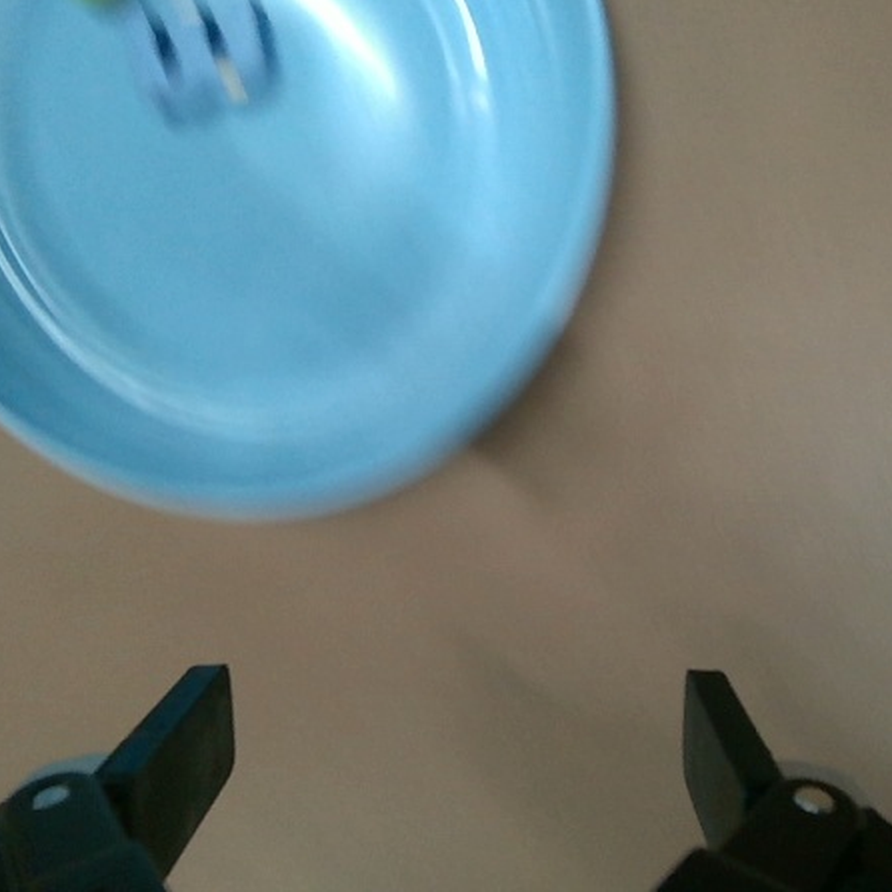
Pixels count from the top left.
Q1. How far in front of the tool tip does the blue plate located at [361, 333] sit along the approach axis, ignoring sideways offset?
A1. 5.5 cm.

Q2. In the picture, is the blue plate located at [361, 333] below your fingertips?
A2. No.

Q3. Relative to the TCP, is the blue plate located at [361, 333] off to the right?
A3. No.

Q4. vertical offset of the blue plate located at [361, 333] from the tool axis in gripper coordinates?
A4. 8.2 cm up.

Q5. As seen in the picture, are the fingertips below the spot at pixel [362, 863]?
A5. No.

